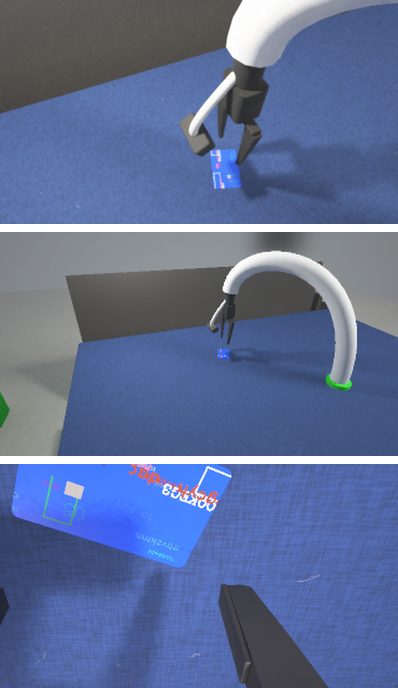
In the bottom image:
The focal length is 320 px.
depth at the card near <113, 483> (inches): 5
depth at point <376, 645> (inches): 9
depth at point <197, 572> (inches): 7
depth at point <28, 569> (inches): 6
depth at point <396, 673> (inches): 10
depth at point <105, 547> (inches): 6
